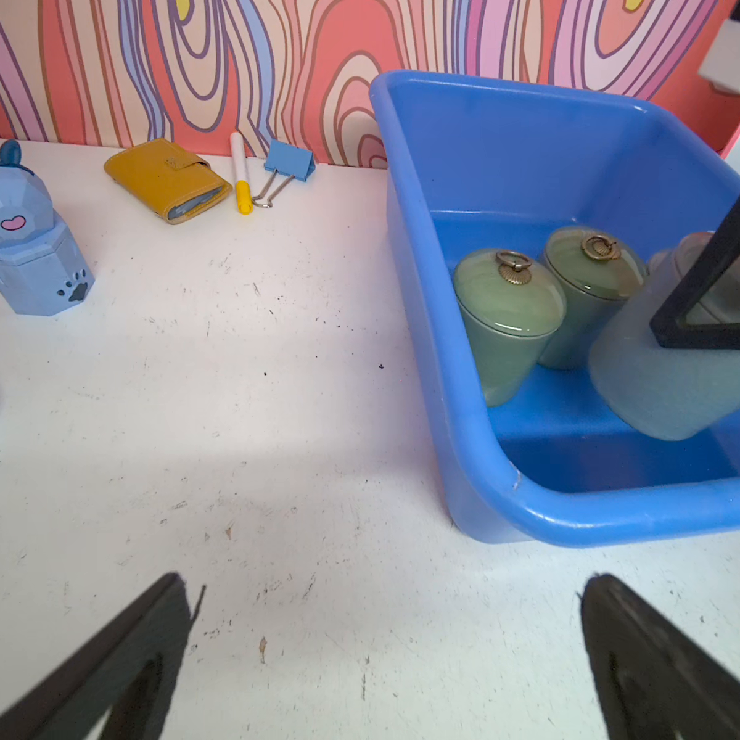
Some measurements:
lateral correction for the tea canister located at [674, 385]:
right
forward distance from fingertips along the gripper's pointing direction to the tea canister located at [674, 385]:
135 mm
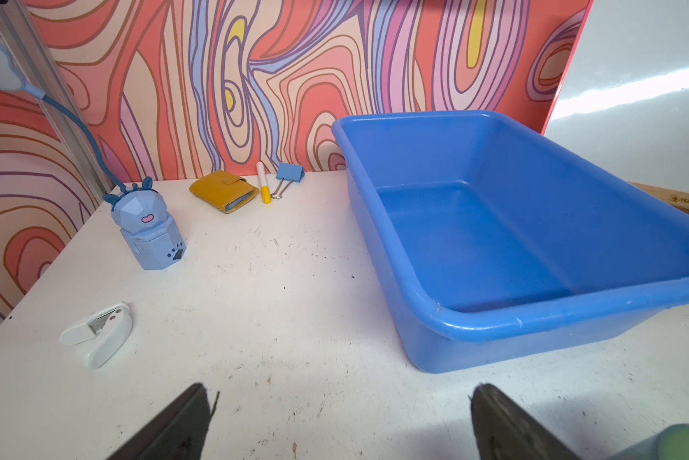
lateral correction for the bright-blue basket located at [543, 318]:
right
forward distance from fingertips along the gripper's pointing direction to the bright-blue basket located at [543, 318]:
80 mm
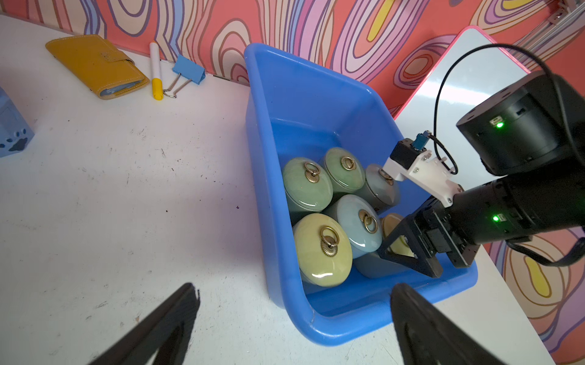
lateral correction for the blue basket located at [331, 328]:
right
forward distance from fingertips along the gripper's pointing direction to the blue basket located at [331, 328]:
31 mm
